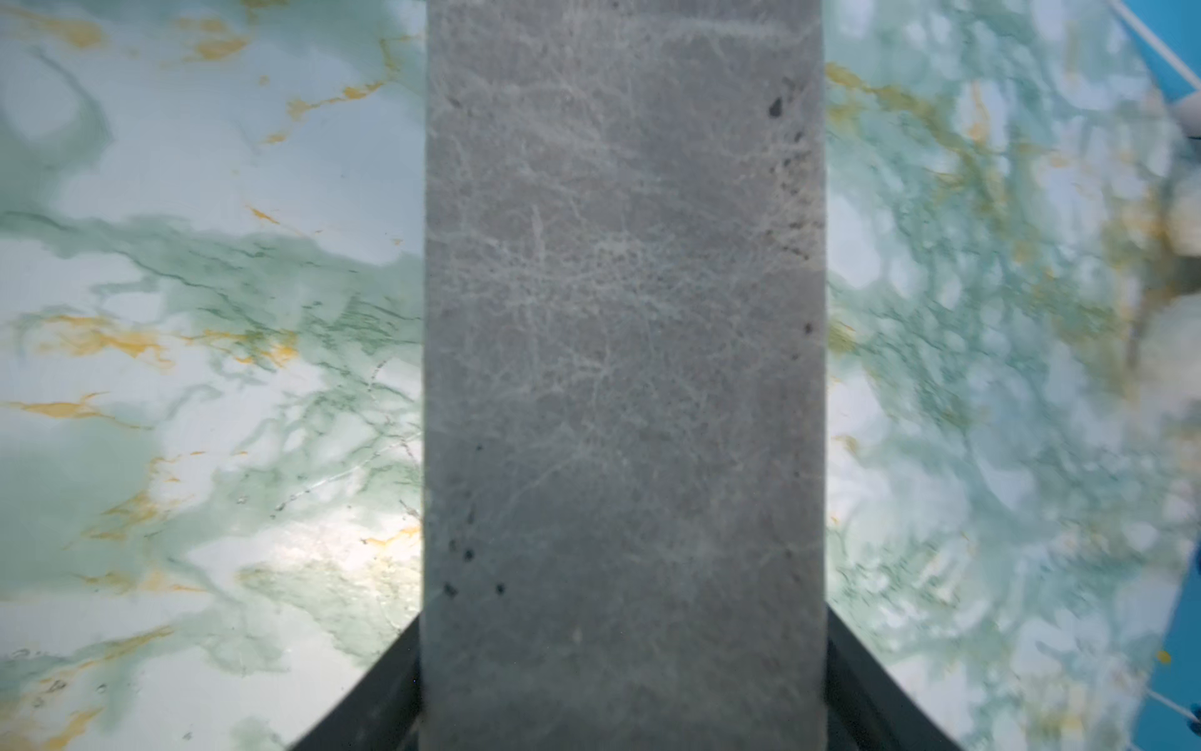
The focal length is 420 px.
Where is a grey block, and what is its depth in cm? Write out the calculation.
Pixel: (602, 113)
Edge pixels: (426, 375), (823, 375)
Span in pixels = 823 - 426 = 397 px
True span: about 6.2 cm
Distance = focal length * true span / span in pixels = 420 * 6.2 / 397 = 6.6 cm
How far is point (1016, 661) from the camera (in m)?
0.33
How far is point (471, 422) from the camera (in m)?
0.07
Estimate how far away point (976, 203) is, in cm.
27.0
